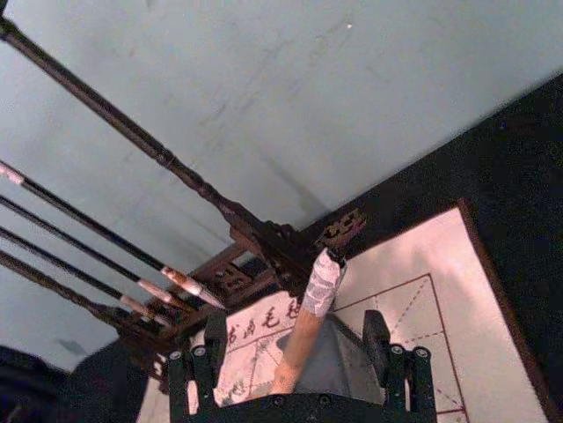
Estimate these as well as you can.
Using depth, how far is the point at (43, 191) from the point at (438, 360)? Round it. about 13 in
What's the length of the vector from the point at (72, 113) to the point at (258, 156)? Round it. about 8 in
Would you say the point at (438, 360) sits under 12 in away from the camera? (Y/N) Y
